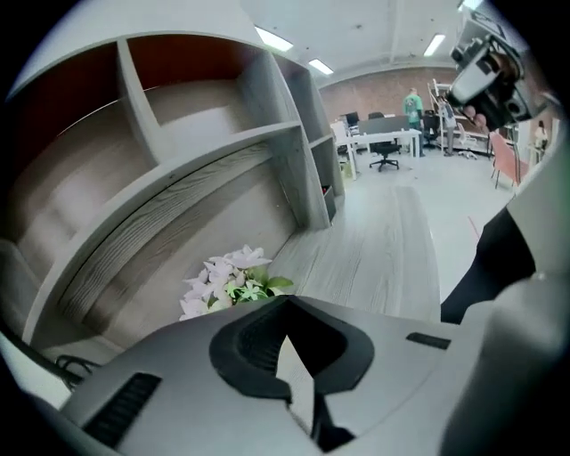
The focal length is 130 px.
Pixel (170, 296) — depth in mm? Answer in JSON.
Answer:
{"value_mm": 206}
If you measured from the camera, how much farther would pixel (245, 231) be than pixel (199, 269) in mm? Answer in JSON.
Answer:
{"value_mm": 94}
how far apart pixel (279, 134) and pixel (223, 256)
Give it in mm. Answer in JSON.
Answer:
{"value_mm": 348}
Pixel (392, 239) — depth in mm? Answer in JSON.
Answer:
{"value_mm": 324}
